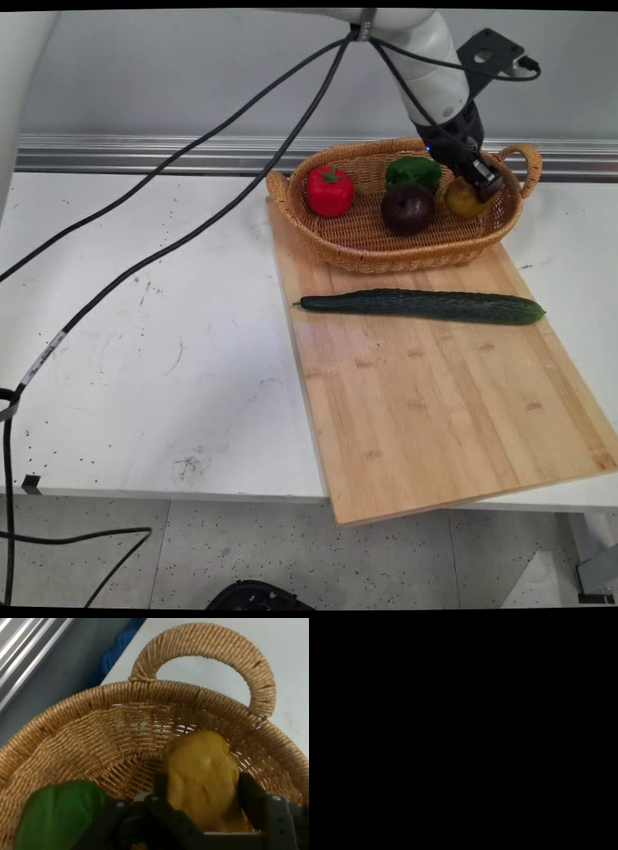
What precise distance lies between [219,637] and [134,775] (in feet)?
0.492

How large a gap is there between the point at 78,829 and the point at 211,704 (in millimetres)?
138

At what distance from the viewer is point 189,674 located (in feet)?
1.068

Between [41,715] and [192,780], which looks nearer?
[192,780]

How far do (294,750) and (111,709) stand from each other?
0.149m

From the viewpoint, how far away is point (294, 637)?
1.108 ft

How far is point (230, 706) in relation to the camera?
23.0cm

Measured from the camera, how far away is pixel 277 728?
220 mm

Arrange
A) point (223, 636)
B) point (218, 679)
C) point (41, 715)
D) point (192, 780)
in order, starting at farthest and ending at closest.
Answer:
point (218, 679)
point (41, 715)
point (223, 636)
point (192, 780)

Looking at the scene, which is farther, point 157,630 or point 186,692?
point 157,630

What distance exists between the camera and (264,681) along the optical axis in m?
0.201

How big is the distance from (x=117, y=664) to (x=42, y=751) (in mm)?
146

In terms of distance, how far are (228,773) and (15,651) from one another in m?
0.295

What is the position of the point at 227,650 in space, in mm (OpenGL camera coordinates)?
(48, 54, -192)

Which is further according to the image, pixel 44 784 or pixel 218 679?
pixel 218 679

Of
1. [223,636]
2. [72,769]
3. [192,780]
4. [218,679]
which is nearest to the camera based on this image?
[192,780]

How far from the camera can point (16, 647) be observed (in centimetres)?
34.4

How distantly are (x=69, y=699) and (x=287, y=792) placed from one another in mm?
184

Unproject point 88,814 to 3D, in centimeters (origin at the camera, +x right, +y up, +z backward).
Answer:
(-4.7, -5.7, -20.7)

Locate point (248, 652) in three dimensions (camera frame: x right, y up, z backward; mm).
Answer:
(61, 53, -192)

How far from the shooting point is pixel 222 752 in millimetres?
172

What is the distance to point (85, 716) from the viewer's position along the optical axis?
249mm
